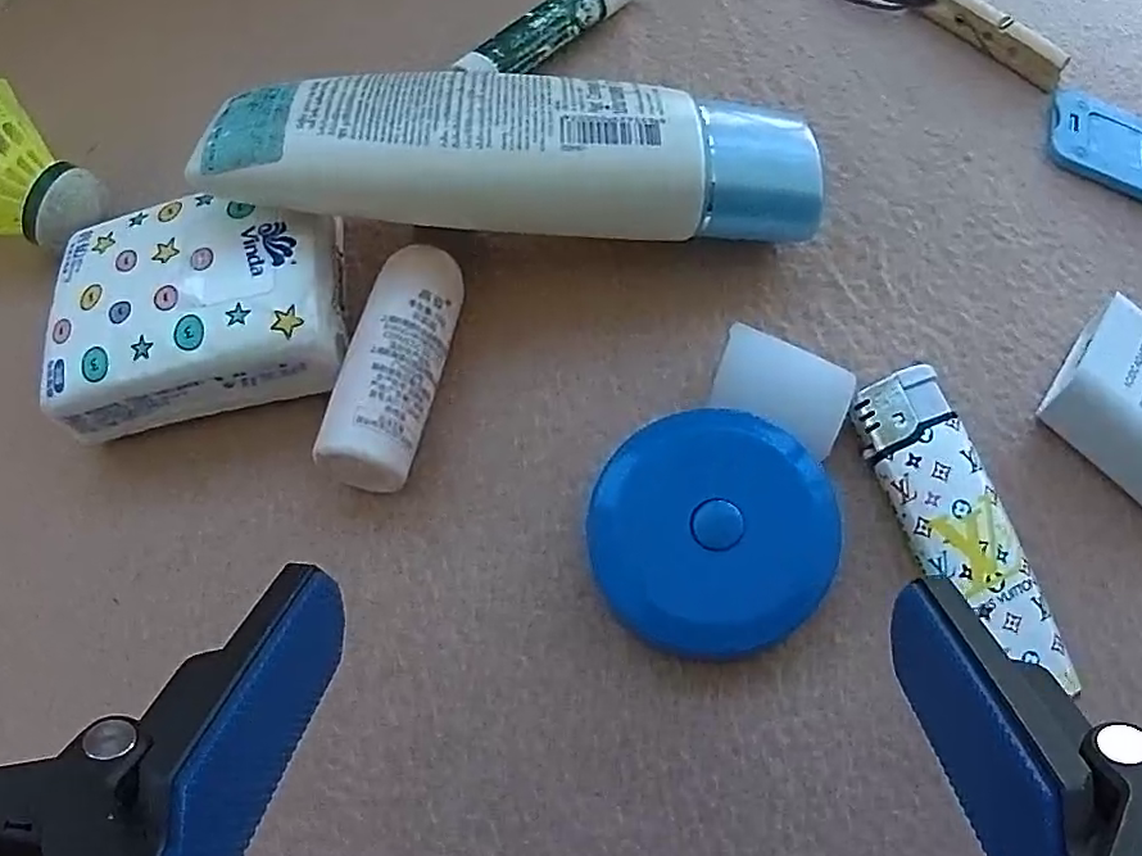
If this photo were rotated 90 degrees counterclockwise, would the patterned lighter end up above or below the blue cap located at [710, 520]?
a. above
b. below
a.
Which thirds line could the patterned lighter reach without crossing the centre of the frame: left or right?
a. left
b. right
b.
